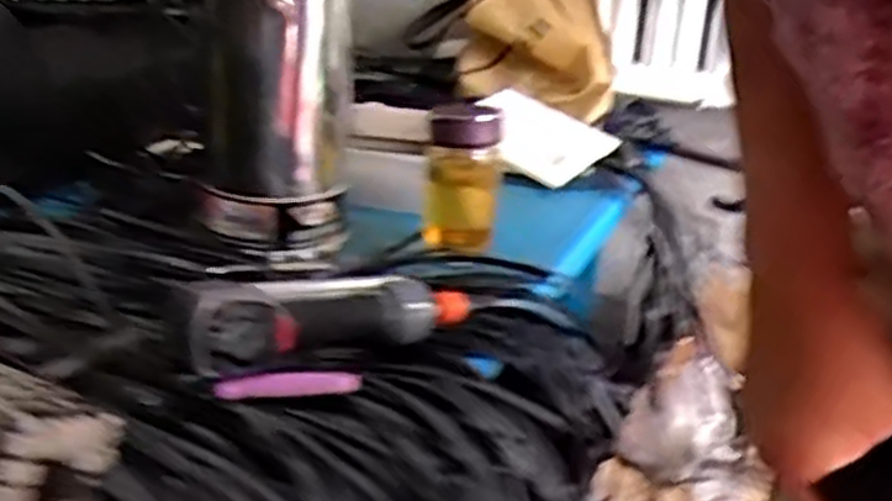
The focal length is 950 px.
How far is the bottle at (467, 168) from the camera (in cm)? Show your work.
Opposite edges: (468, 101), (458, 252)
True size ≈ 15.4 cm
Size in the image = sqrt((468 - 458)^2 + (252 - 101)^2) = 151 px
Distance from the camera = focal length * true size / size in the image = 950 * 15.4 / 151 = 96.9 cm
